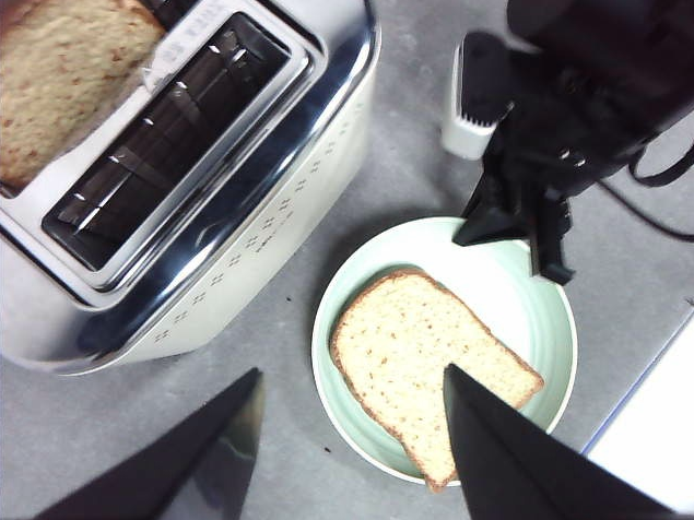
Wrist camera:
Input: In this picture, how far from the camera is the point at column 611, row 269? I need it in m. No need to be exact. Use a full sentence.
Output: Looking through the camera, the point at column 611, row 269 is about 0.42 metres away.
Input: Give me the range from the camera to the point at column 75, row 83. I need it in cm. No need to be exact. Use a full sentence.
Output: Along the camera's viewing axis, the point at column 75, row 83 is 24 centimetres out.
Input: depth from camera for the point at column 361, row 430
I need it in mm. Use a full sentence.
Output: Along the camera's viewing axis, the point at column 361, row 430 is 378 millimetres out.
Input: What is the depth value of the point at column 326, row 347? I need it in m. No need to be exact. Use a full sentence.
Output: The point at column 326, row 347 appears at a camera distance of 0.38 metres.
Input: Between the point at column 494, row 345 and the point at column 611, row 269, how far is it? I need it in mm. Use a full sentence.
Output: The point at column 611, row 269 and the point at column 494, row 345 sit about 132 millimetres from each other.
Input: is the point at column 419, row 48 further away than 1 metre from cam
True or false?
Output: False
